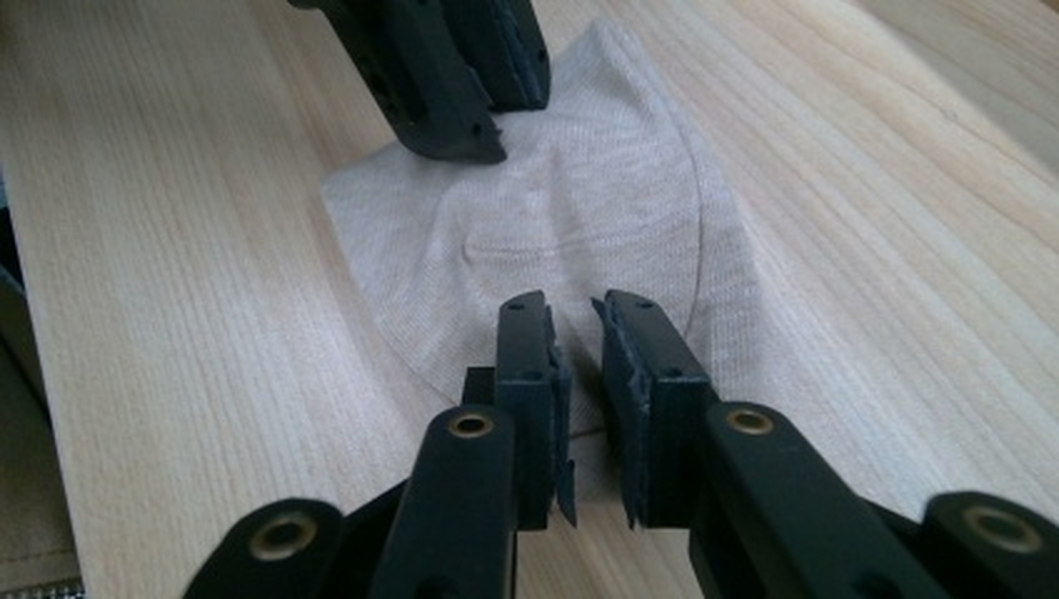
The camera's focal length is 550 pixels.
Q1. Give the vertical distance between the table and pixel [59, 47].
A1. 0.0cm

